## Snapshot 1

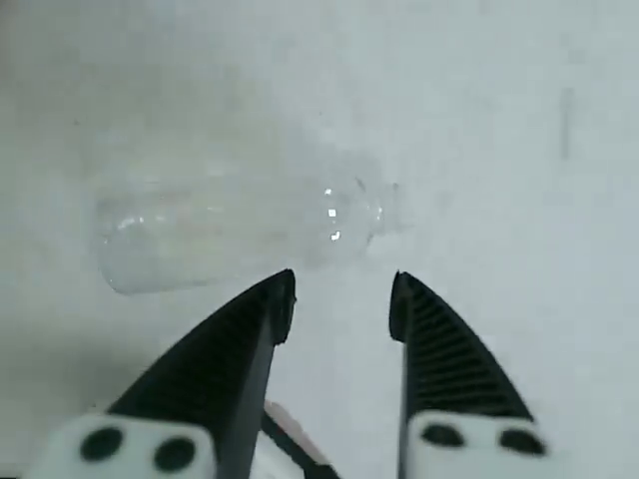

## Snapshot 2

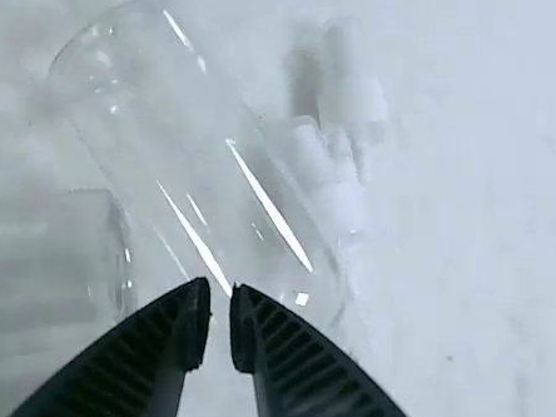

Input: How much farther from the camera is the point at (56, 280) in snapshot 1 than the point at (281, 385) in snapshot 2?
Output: 103 mm.
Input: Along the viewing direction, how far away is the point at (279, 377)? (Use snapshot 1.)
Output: 225 mm.
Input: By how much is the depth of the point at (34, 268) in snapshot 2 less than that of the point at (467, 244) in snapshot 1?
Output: 53 mm.
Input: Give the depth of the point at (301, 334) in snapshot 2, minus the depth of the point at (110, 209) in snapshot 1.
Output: -79 mm.
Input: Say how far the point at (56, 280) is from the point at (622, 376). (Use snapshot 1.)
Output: 276 mm.
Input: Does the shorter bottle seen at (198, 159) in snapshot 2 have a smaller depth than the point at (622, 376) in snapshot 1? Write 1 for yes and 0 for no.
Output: 1
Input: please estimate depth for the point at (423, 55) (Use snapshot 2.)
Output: 239 mm.
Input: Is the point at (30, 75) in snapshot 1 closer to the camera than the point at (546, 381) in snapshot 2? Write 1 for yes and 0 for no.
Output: 1
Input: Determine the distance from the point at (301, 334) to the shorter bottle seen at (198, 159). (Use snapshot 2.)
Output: 83 mm.
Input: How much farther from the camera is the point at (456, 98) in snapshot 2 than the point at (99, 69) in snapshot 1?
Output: 64 mm.
